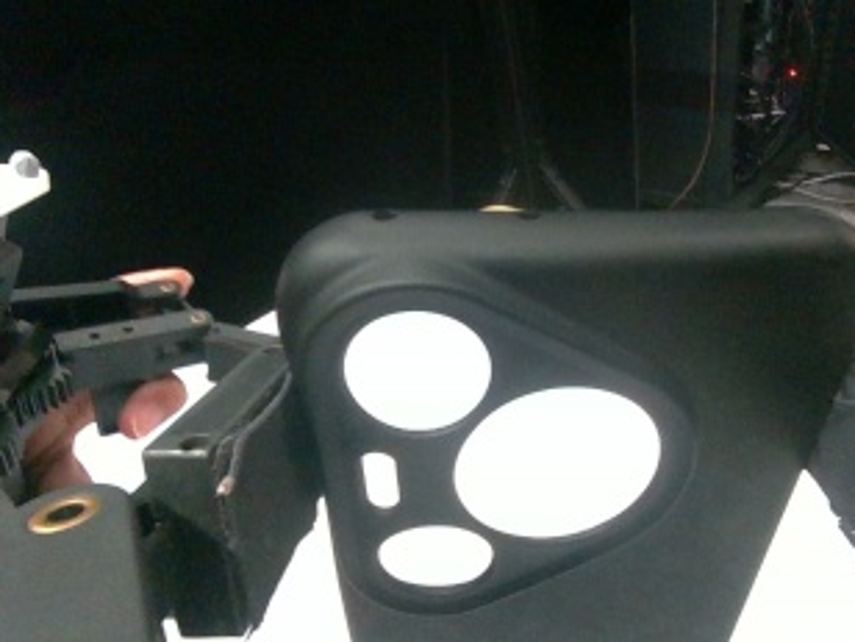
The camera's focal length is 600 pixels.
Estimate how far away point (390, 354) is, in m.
0.069
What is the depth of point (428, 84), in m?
1.372
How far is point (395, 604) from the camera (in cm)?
8.8
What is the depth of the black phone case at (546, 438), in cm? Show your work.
Real size ≈ 6.9 cm
Edge pixels: (316, 440), (818, 436)
Apparent size = √((818 - 316)² + (440 - 436)²) = 502 px
Distance = focal length × real size / apparent size = 600 × 6.9 / 502 = 8.2 cm
